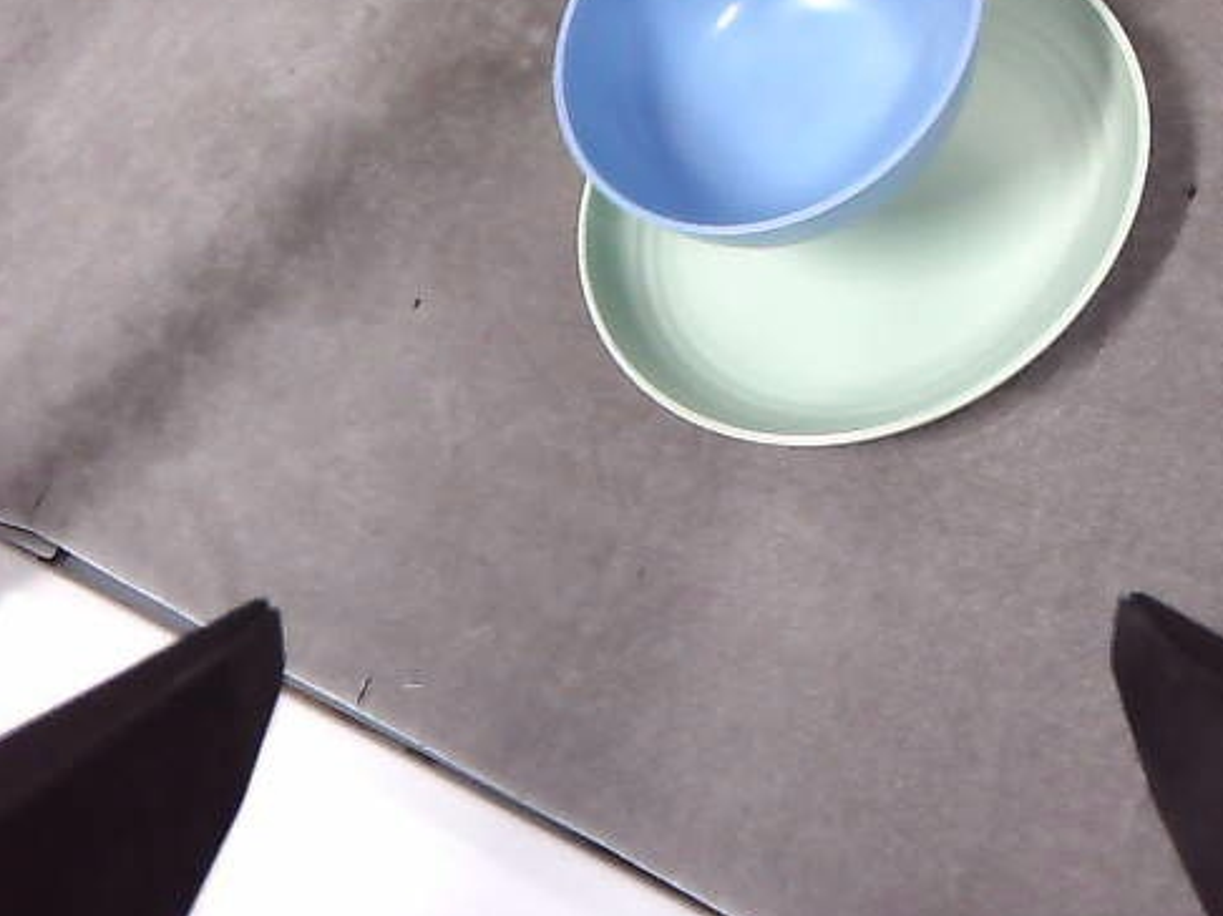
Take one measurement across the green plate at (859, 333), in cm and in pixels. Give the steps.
Physical size: about 18.6 cm
Edge pixels: (639, 383), (1139, 68)
Size in the image = sqrt((1139 - 639)^2 + (383 - 68)^2) = 591 px
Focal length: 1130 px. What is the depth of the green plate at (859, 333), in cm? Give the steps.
Distance from the camera = focal length * physical size / size in the image = 1130 * 18.6 / 591 = 35.6 cm
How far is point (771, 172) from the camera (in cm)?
39.3
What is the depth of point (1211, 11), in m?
0.378
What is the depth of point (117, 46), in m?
0.652
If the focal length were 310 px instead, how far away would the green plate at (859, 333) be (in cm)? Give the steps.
Distance from the camera = focal length * physical size / size in the image = 310 * 18.6 / 591 = 9.8 cm
